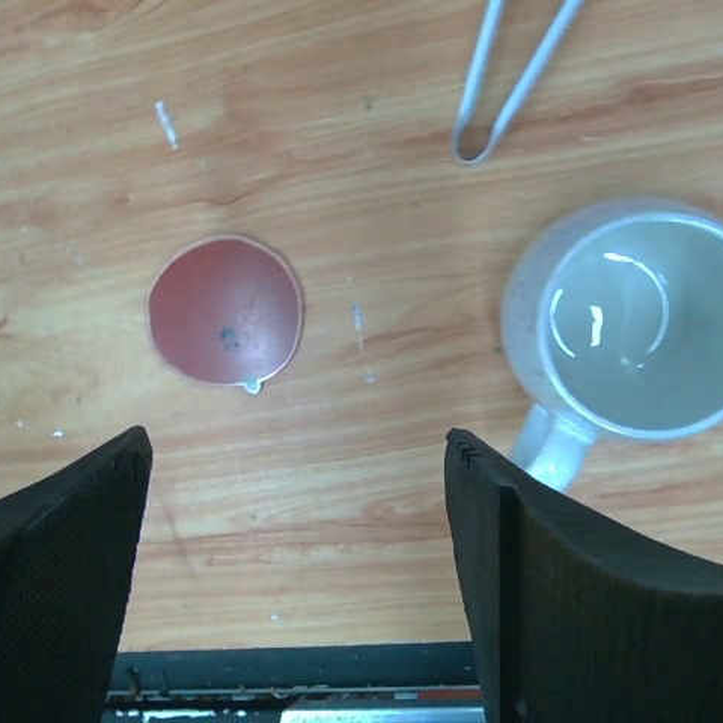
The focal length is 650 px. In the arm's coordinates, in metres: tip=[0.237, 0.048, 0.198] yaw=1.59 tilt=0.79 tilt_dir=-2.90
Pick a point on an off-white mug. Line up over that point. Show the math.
Off-white mug: at (640, 324)
Spot straight below the gripper: (394, 361)
Gap right in the image: about 0.115 m
Gap up in the image: about 0.021 m
Image right, in the arm's axes = (cos(yaw), sin(yaw)) = (cos(1.59), sin(1.59)) = (-0.019, 1.000)
Image up, in the arm's axes = (-sin(yaw), cos(yaw)) = (-1.000, -0.019)
Move = gap right * image right + gap up * image up = 0.115 * (-0.019, 1.000) + 0.021 * (-1.000, -0.019) = (-0.023, 0.115) m
New position = tip + move = (0.237, 0.048) + (-0.023, 0.115) = (0.214, 0.163) m
Length of the move = sqrt((-0.023)^2 + 0.115^2) = 0.117 m
Lined up already (within 0.02 m)? 0.117 >= 0.02, so no
